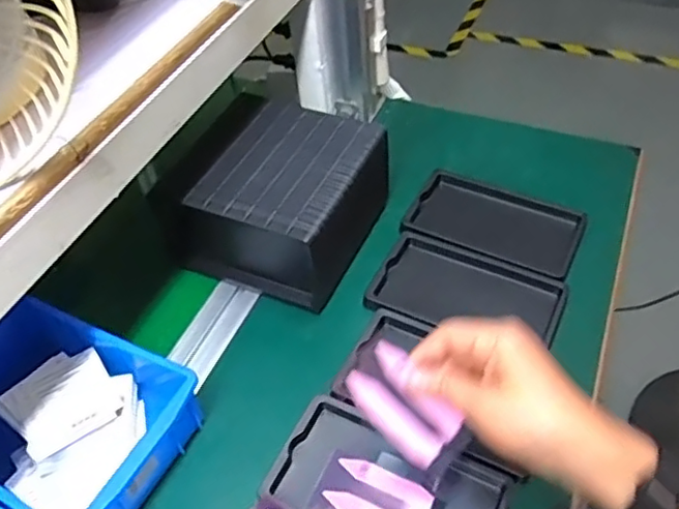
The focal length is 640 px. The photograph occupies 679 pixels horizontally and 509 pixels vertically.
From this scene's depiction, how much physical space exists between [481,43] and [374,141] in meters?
1.69

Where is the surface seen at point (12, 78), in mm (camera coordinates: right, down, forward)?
(-183, -99, 358)

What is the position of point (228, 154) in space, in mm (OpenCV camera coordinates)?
(-99, -89, 571)

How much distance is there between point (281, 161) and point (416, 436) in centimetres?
27.3

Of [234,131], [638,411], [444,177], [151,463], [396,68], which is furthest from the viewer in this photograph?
[396,68]

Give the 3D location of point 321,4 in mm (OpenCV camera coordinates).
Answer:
(-18, -249, 637)

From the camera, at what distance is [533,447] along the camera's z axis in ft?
1.22

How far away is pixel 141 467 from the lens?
431 mm

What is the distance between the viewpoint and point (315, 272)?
519 mm

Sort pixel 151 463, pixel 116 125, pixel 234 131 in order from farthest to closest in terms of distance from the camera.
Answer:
pixel 234 131
pixel 151 463
pixel 116 125

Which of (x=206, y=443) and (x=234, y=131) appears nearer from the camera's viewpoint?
(x=206, y=443)

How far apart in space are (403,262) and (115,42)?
1.039 feet

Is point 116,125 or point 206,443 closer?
point 116,125

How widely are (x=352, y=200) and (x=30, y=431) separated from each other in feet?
1.01

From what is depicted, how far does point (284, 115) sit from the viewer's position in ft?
2.02

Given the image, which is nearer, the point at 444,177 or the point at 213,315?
the point at 213,315

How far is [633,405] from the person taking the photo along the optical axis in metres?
1.20

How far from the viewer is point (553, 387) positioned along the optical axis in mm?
378

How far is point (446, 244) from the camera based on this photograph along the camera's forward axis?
611 mm

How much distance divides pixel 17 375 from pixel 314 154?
1.029 feet

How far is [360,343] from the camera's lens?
1.759ft

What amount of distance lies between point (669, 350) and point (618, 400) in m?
0.24

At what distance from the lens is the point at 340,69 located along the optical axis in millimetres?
691
